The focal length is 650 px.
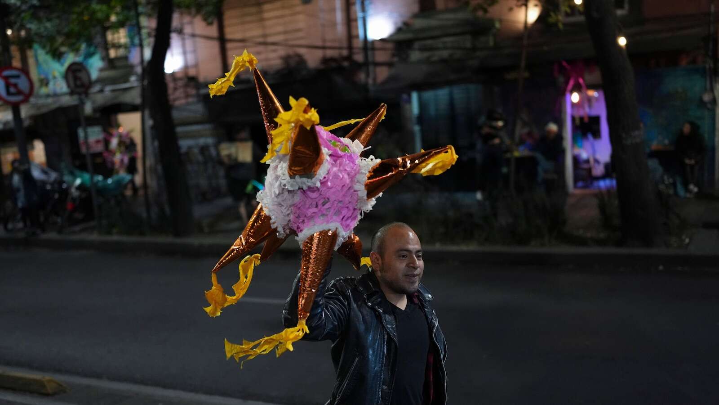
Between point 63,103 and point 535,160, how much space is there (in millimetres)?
16463

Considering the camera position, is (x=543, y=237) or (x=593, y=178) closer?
(x=543, y=237)

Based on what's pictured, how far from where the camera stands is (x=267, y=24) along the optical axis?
20.0 m

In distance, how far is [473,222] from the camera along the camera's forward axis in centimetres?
1058

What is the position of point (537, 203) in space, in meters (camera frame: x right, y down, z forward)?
(2.82, 0.02, 10.28)

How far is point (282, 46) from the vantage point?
19703 millimetres

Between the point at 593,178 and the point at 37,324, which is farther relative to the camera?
the point at 593,178

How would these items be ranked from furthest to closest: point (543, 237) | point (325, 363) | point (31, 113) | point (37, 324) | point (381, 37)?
point (31, 113) → point (381, 37) → point (543, 237) → point (37, 324) → point (325, 363)

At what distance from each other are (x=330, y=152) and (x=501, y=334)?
4.51m

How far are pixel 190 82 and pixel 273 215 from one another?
19.2m

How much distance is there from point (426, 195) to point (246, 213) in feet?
15.9

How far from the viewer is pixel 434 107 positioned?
16.7m

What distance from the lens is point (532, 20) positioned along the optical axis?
52.9 ft

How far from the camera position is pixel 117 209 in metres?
14.4

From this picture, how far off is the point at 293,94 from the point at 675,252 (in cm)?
1209

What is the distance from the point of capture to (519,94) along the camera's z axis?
11602 millimetres

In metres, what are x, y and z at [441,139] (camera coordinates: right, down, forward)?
(2.14, -1.64, 16.88)

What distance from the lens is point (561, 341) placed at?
239 inches

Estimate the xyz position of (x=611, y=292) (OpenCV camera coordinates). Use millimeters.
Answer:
(2972, 1056, 7641)

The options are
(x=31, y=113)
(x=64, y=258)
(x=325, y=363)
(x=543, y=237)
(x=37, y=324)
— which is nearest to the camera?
(x=325, y=363)

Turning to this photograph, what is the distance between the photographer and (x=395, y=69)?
16703 millimetres

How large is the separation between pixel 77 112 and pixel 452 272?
1701 centimetres
